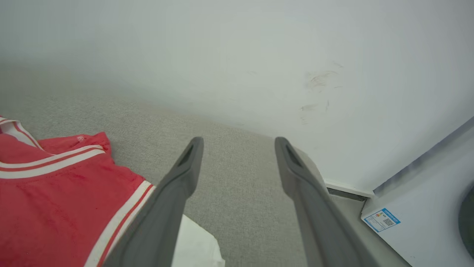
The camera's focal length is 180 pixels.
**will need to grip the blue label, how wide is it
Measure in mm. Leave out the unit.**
108

